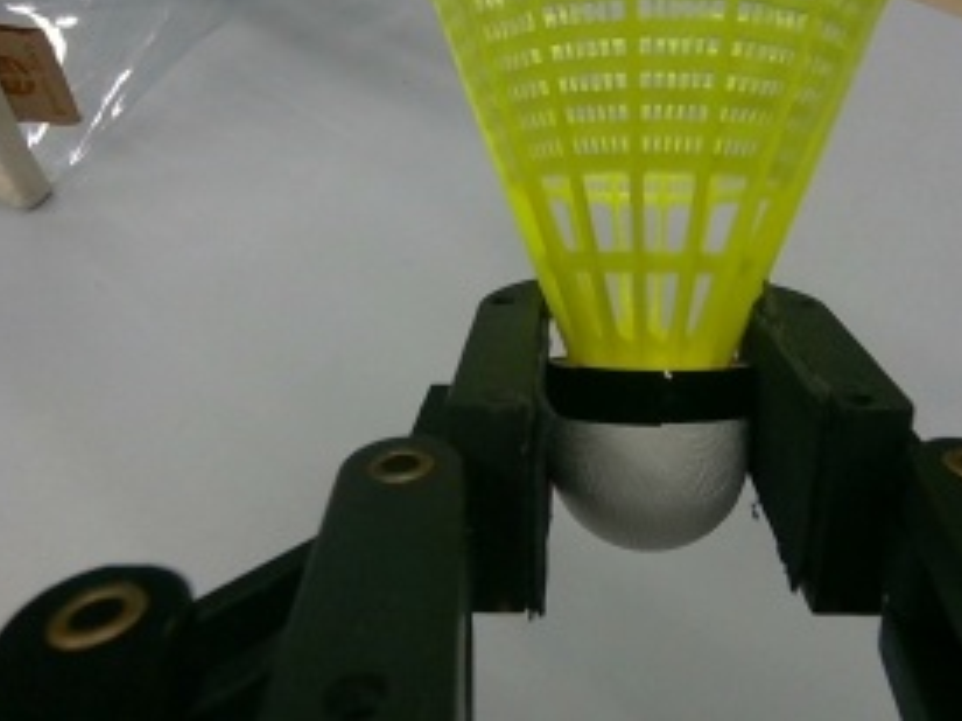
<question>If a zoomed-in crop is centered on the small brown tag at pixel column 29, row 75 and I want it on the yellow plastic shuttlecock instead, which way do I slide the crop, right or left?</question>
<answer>right</answer>
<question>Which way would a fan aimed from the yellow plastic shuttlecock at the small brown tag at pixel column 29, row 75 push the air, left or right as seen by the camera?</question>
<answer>left</answer>
